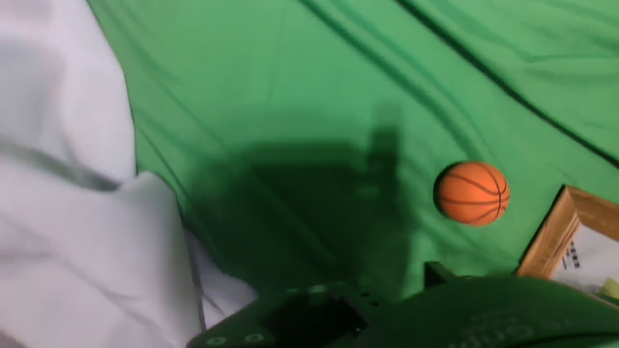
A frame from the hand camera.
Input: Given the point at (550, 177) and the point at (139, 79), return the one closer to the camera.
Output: the point at (139, 79)
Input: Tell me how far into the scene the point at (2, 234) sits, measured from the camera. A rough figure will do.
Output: ~307 mm
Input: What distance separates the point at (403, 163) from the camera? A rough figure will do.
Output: ~419 mm
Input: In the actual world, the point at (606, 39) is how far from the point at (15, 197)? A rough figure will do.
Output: ~498 mm
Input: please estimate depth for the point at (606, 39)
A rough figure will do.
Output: ~406 mm
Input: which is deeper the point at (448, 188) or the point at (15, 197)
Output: the point at (448, 188)
